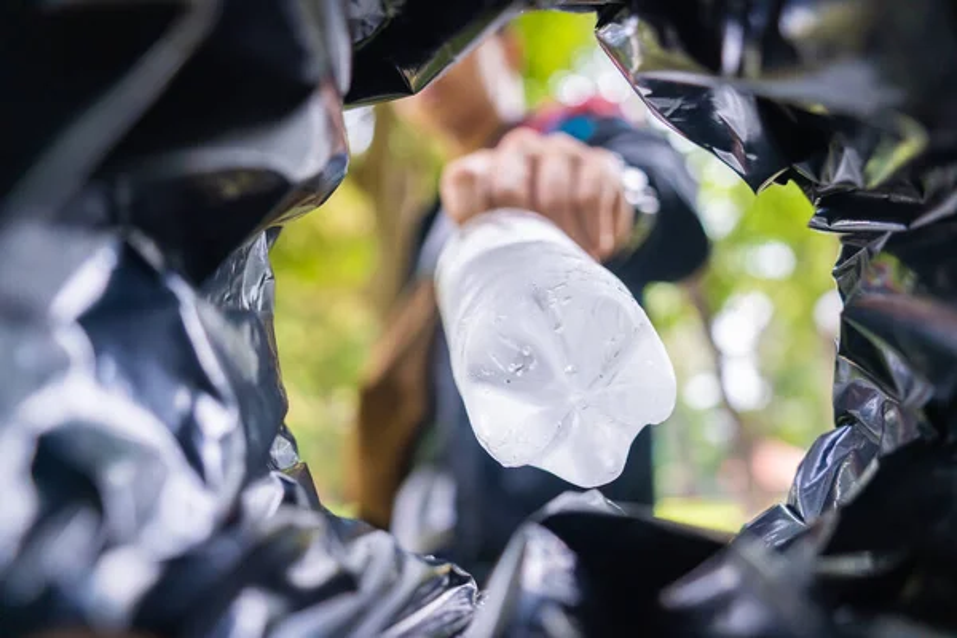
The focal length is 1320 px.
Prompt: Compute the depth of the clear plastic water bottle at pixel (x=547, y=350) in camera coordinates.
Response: I'd estimate 41.6 cm.

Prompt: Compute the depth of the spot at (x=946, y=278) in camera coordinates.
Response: I'd estimate 30.9 cm.

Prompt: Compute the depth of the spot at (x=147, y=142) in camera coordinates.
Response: I'd estimate 30.2 cm.

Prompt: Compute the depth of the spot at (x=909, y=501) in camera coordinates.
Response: I'd estimate 30.9 cm.

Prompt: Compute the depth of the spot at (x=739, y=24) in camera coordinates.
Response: I'd estimate 30.5 cm.

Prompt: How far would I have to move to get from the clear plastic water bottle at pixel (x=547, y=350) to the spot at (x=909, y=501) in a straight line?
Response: Somewhere around 13.7 cm.

